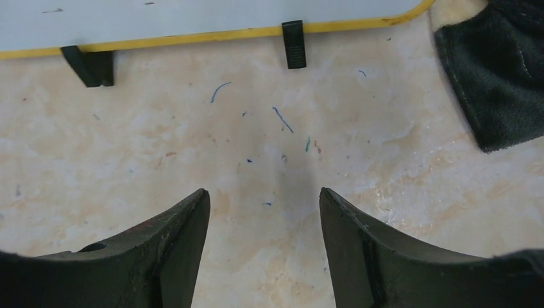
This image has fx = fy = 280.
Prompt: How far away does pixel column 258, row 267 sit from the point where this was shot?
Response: 7.8 in.

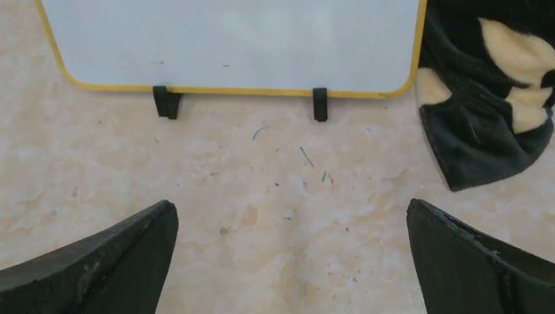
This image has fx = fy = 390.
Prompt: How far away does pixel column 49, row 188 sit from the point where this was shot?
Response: 15.3 in.

